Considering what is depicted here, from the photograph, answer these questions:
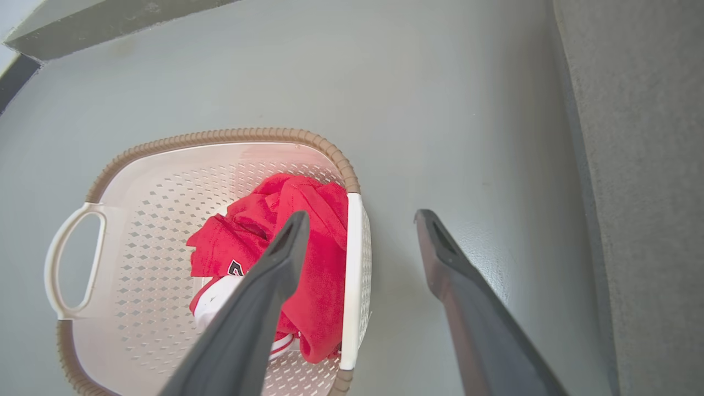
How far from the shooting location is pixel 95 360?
0.22 metres

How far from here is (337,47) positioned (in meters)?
0.42

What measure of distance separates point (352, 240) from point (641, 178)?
0.567 feet

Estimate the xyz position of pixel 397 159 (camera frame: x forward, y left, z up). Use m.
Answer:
(0.338, -0.059, 0.047)

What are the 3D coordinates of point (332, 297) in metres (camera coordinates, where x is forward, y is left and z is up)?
(0.205, 0.014, -0.076)

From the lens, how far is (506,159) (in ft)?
0.98

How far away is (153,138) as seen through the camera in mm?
487

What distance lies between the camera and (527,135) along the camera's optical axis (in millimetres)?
300

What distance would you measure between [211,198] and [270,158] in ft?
0.44

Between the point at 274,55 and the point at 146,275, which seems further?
the point at 274,55

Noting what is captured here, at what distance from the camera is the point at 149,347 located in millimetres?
264

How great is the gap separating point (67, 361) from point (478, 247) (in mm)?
391

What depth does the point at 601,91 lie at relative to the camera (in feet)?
0.61

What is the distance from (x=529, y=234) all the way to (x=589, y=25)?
0.19m

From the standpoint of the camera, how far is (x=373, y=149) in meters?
0.35

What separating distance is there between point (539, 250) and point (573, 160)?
0.10 m

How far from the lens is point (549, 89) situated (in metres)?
0.31

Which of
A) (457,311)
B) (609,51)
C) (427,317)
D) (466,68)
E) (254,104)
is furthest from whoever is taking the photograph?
(254,104)

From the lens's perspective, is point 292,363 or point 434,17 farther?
point 434,17

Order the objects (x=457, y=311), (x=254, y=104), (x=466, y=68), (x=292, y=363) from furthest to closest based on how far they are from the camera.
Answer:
(x=254, y=104) → (x=466, y=68) → (x=292, y=363) → (x=457, y=311)

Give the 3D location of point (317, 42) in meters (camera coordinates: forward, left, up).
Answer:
(0.431, 0.055, 0.249)

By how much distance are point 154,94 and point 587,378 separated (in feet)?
2.50

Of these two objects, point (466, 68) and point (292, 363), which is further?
point (466, 68)
